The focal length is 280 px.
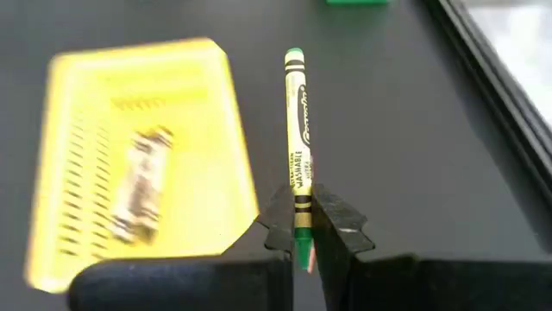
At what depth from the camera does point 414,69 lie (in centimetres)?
30.6

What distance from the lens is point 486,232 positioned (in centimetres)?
22.9

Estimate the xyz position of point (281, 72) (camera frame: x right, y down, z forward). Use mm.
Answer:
(5, -83, 287)

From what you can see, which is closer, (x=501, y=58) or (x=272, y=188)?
(x=272, y=188)

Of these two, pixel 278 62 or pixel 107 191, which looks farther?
pixel 278 62

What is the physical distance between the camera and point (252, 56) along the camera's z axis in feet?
0.96

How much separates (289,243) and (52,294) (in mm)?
205

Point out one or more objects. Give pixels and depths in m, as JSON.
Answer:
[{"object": "yellow-green crayon", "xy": [297, 130], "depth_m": 0.113}, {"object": "yellow basket", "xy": [203, 173], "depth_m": 0.228}]

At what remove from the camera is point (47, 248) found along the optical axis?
14.2cm

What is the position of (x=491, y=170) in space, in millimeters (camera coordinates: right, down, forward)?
(198, 15, 256)

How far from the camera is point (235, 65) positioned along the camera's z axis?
0.940 ft

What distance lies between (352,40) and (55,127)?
0.952ft

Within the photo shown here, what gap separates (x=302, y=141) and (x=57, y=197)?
0.14 meters

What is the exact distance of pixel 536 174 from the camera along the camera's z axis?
0.25 meters

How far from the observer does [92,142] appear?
0.659 feet

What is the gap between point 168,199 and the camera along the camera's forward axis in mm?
217

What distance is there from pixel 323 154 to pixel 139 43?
0.22 m

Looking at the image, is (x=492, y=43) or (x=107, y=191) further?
(x=492, y=43)
